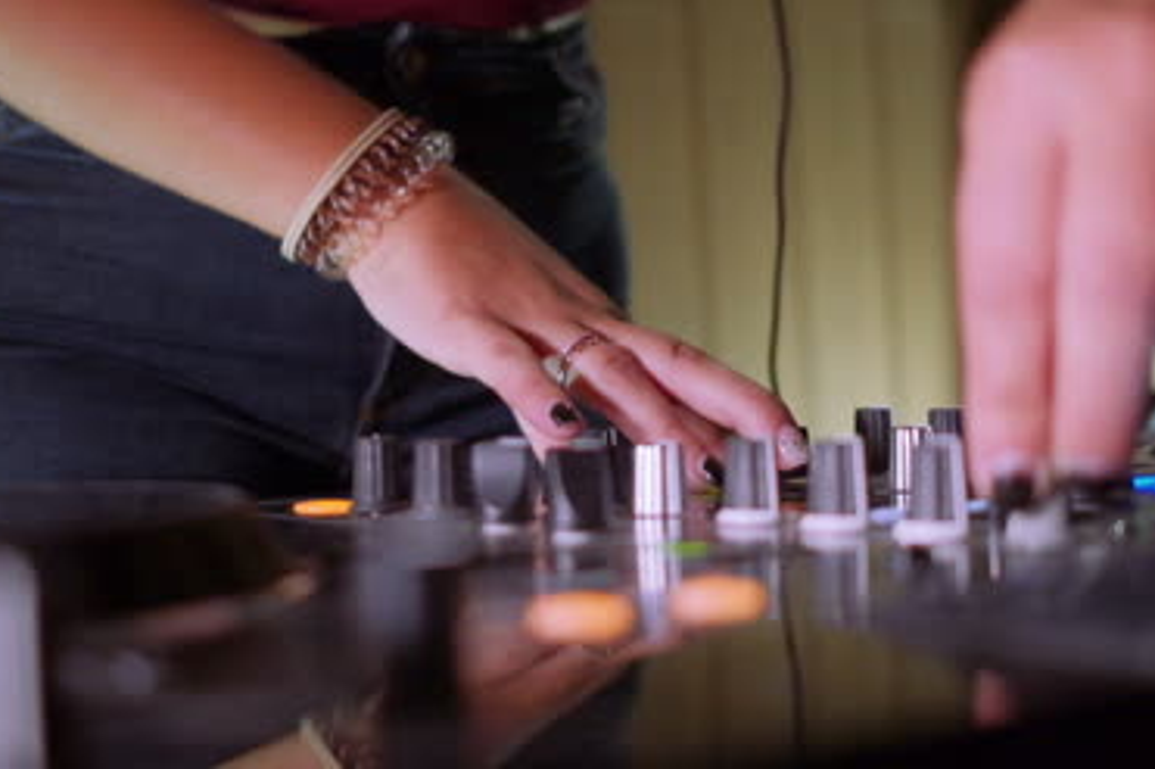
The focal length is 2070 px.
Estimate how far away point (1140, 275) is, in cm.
45.6
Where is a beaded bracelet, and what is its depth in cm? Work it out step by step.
Position in the image: (365, 191)
Endpoints: (300, 263), (428, 129)
Span in the image = √((428 − 300)² + (263 − 129)²) = 185 px
Real span ≈ 6.3 cm
Depth = focal length × real span ÷ span in the image = 2070 × 6.3 ÷ 185 = 70.5 cm
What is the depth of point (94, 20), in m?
0.67
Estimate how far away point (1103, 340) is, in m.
0.46
